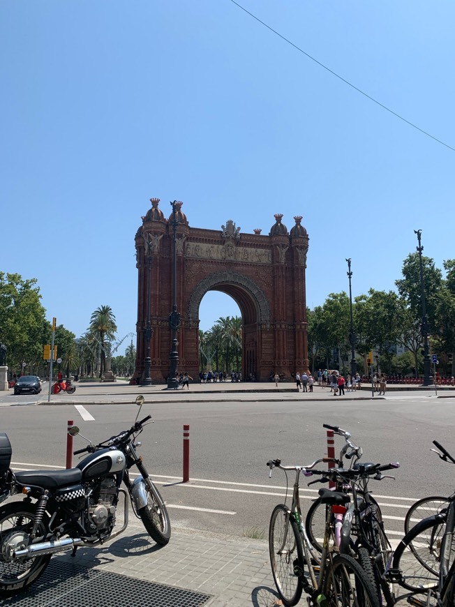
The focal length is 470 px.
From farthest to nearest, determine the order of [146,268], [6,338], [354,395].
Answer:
[6,338], [146,268], [354,395]

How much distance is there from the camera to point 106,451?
4613 mm

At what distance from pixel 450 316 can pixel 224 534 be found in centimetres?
5980

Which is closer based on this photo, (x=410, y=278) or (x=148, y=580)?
(x=148, y=580)

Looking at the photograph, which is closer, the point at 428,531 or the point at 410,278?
the point at 428,531

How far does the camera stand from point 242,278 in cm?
5347

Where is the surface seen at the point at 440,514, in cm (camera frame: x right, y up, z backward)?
(151, -149, -333)

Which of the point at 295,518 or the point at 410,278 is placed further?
the point at 410,278

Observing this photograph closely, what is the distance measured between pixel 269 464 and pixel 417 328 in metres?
65.7

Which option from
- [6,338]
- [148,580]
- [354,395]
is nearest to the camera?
[148,580]

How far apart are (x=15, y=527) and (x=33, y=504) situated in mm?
228

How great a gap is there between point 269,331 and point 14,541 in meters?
50.1

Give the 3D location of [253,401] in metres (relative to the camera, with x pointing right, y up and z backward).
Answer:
(1.47, -5.49, -26.33)

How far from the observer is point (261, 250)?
2159 inches

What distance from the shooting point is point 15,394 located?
3578cm

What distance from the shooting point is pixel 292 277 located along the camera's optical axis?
182 feet

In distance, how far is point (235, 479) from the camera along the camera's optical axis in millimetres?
7977

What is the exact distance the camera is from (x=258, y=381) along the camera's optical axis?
173 feet

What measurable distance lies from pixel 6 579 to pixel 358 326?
229 ft

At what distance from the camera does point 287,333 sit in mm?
54062

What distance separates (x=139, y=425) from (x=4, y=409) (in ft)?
68.6

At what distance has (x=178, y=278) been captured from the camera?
5059cm

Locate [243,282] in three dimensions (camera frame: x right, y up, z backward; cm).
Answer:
(186, 242, -5344)
